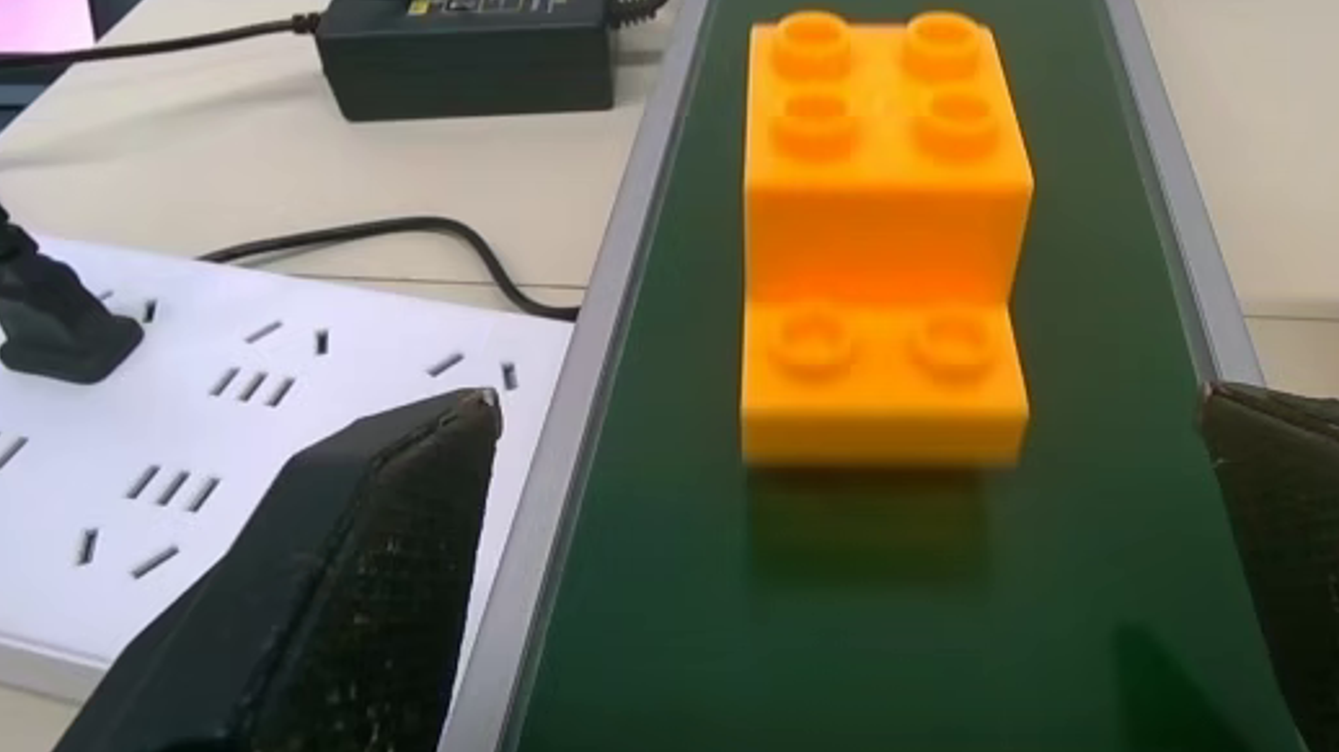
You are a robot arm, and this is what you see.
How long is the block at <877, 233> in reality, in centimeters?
Around 5.7 cm
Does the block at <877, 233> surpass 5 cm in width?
No
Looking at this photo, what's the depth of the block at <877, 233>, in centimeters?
Around 11.8 cm
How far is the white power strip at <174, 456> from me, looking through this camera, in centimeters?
Around 19.5 cm
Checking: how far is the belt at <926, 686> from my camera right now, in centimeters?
Around 10.6 cm
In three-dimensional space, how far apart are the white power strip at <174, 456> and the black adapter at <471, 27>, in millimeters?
Around 162 mm
